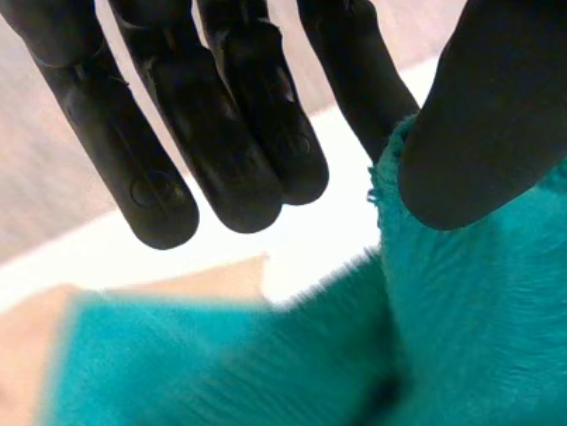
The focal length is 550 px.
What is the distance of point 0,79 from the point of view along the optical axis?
591 mm

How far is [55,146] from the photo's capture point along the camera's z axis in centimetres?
62.6

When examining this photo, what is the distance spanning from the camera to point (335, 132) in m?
0.628

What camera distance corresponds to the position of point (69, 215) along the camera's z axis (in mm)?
649

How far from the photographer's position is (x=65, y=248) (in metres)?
0.624

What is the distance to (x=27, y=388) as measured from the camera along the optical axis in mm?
301

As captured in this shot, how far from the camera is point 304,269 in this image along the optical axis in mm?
355

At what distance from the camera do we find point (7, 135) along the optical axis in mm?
606

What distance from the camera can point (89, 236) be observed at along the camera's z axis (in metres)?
0.628
